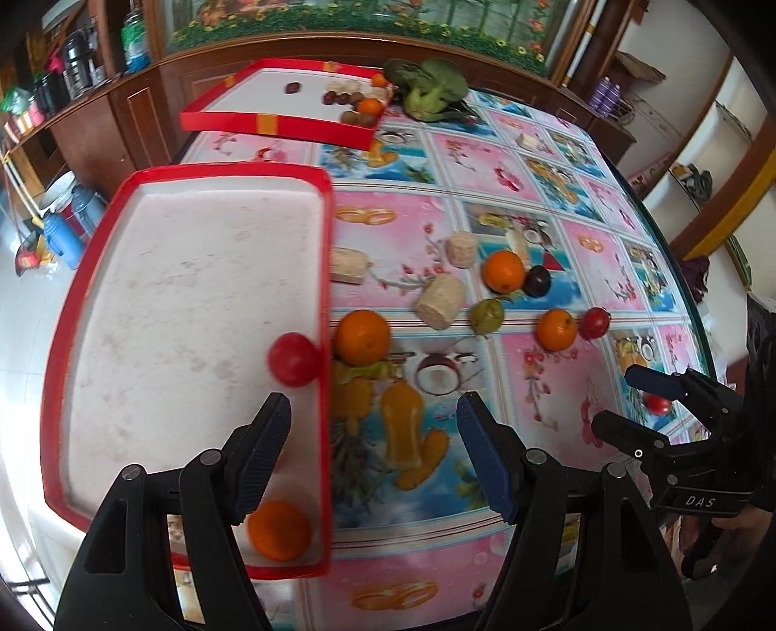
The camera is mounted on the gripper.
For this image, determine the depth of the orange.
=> ~11.5 cm
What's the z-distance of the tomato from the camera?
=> ~16.1 cm
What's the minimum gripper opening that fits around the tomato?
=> ~3.1 cm
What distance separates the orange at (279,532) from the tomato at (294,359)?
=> ~9.5 cm
